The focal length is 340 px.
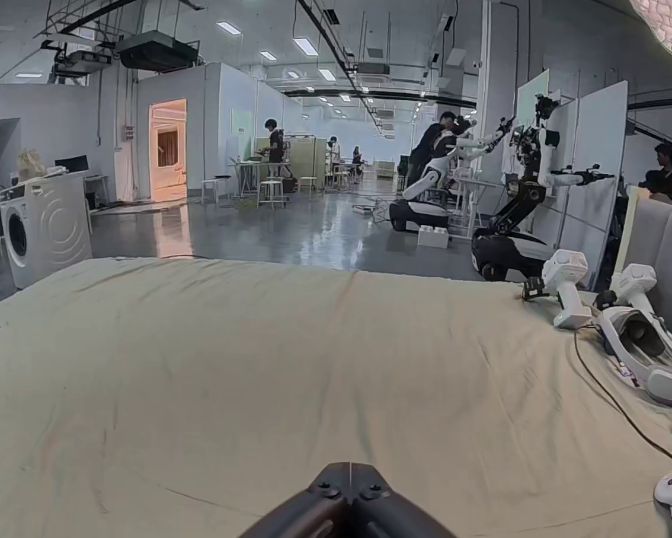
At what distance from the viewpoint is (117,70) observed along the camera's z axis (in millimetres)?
5429

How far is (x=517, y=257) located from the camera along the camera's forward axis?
228.4cm

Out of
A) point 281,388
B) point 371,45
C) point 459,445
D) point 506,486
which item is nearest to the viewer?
point 506,486

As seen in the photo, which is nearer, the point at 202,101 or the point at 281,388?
the point at 281,388

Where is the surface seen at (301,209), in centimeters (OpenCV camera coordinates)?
(-54.3, -95.9, 532.3)

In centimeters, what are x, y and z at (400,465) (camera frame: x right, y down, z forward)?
(7.2, 21.7, 32.6)

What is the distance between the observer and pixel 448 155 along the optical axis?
379.6cm

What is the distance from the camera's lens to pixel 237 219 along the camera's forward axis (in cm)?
468.9

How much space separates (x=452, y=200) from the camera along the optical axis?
169.79 inches

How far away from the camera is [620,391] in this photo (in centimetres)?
43.0

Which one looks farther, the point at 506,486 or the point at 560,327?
the point at 560,327

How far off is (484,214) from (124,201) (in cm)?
694.1

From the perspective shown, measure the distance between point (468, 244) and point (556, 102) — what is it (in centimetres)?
186.7

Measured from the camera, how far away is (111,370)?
1.522 ft

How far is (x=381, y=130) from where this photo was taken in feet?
21.478

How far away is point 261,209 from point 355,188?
6.958 ft

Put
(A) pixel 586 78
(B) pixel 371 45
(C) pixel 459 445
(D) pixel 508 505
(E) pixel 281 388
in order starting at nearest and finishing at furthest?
(D) pixel 508 505 → (C) pixel 459 445 → (E) pixel 281 388 → (A) pixel 586 78 → (B) pixel 371 45

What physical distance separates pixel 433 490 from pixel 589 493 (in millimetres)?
200

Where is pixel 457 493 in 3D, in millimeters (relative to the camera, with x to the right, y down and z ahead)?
(128, 234, 285)

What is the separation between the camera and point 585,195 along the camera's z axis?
241.9 centimetres

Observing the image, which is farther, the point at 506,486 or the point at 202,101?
the point at 202,101

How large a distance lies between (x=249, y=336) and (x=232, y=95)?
7.224 meters

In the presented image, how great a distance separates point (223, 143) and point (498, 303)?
6.789 meters
